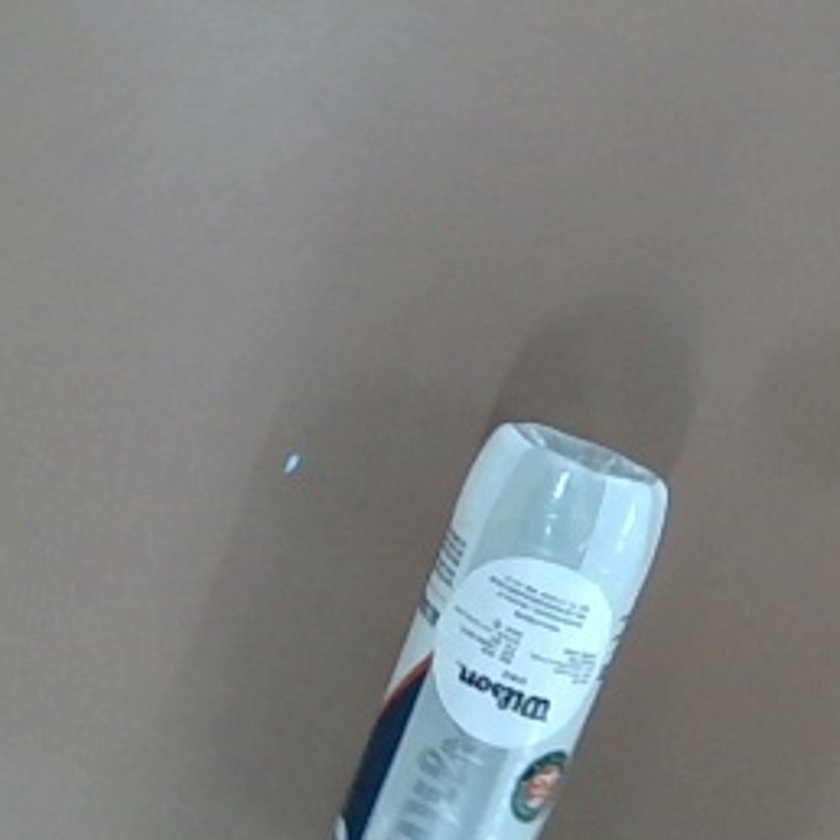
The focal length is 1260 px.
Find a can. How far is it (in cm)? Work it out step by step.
Position in the image: (555, 522)
Opposite edges: (393, 687), (572, 756)
Size in the image = sqrt((572 - 393)^2 + (756 - 687)^2) = 192 px
Physical size: about 6.9 cm
Depth = focal length * physical size / size in the image = 1260 * 6.9 / 192 = 45.3 cm
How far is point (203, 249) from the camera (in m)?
0.454
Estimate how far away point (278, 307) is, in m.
0.464
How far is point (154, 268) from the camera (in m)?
0.453
